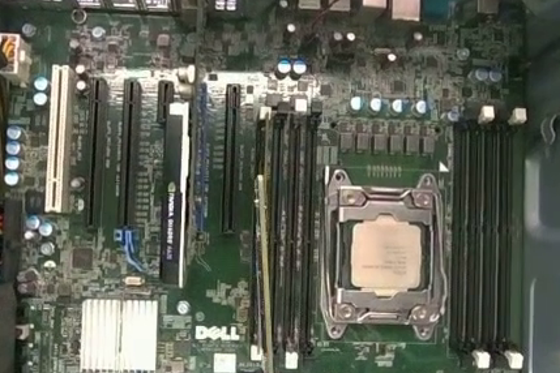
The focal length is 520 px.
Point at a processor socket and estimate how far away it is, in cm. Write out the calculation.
Position in the image: (384, 257)
Edge pixels: (382, 323), (384, 187)
Span in the image = √((384 - 382)² + (323 - 187)²) = 136 px
True span ≈ 8.3 cm
Depth = focal length · true span / span in the image = 520 · 8.3 / 136 = 31.7 cm
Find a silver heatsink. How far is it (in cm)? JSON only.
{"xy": [119, 334], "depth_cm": 30.2}
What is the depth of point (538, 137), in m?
0.322
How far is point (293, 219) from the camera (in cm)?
31.6
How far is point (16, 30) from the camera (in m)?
0.313
